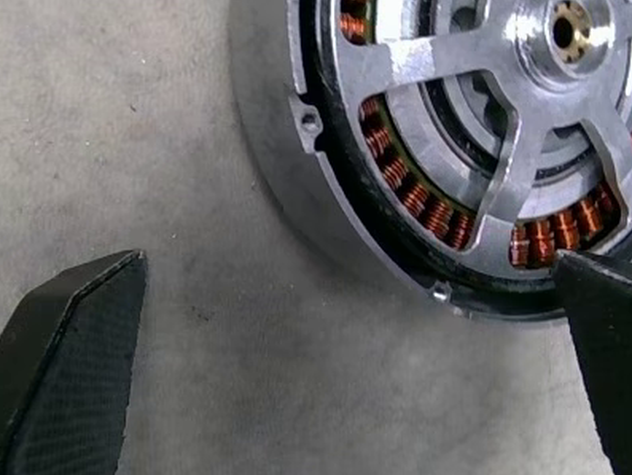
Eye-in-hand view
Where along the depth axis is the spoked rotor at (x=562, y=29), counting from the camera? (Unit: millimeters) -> 111mm.
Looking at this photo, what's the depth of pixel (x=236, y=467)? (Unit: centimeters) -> 11.9cm.
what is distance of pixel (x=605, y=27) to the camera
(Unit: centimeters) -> 11.3cm.
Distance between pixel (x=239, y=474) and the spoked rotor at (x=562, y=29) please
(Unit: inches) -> 3.9in.
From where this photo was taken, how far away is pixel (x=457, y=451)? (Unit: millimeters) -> 148mm.
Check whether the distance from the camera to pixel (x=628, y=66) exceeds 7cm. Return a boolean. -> True
